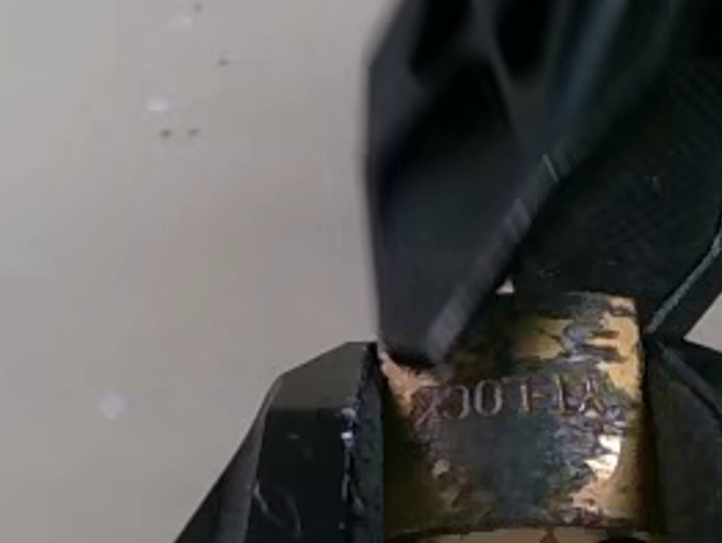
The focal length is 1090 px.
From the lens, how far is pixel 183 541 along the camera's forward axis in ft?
0.247

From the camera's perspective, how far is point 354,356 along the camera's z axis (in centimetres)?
9.2

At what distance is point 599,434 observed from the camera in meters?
0.089

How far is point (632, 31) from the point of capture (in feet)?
0.292

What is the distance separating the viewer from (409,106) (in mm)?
96

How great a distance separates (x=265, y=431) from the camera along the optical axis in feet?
0.263

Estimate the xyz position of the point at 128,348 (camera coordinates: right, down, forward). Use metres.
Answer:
(-0.047, 0.016, 0.221)

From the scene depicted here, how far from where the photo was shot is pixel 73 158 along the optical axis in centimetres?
26.2

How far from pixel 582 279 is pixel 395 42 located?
28 millimetres

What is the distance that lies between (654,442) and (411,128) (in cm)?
3.4

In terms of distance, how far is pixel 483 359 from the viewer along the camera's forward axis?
9.2 centimetres

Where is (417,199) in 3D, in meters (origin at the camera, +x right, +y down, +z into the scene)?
(0.005, -0.006, 0.097)

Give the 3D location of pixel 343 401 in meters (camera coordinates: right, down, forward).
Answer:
(-0.001, 0.010, 0.083)

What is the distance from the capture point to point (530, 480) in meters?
0.087
